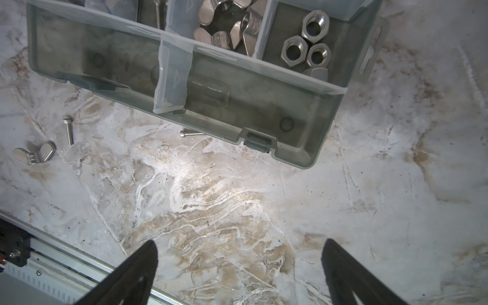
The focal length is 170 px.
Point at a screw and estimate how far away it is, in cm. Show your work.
Location: (66, 120)
Endpoints: (67, 117), (68, 144)
Size in pixels = sqrt((68 - 67)^2 + (144 - 117)^2) = 27 px
True size: about 3.7 cm
Distance from the camera = focal length * true size / size in pixels = 170 * 3.7 / 27 = 23.3 cm
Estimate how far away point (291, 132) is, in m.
0.196
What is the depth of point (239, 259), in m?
0.245
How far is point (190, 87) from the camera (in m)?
0.202
